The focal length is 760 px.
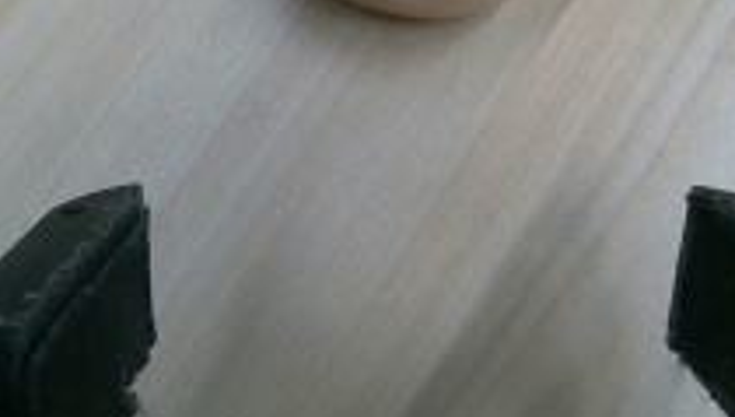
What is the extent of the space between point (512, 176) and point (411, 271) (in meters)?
0.024

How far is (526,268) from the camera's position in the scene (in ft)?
0.426

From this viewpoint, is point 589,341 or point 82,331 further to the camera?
point 589,341

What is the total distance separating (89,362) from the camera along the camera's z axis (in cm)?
7.7

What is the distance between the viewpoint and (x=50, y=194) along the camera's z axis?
0.431 feet

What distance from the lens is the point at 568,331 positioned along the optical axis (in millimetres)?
128

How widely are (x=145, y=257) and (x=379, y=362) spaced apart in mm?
50

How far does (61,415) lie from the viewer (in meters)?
0.070

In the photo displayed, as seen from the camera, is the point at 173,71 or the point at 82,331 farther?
the point at 173,71

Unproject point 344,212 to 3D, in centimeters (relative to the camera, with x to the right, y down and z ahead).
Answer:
(-0.4, 0.1, 13.1)

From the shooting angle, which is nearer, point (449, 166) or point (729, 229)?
point (729, 229)

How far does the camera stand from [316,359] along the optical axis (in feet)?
0.417

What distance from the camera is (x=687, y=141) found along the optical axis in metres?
0.133

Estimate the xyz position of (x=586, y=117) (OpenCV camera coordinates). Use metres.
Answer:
(0.038, -0.016, 0.134)

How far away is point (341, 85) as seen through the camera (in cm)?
13.5

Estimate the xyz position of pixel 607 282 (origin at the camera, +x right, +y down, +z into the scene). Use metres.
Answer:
(0.040, 0.012, 0.129)

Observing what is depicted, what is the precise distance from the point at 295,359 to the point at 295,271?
0.048 ft

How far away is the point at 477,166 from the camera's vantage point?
13.3cm

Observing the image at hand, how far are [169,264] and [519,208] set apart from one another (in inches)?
2.39

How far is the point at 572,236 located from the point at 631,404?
0.029 metres

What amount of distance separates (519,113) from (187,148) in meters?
0.059
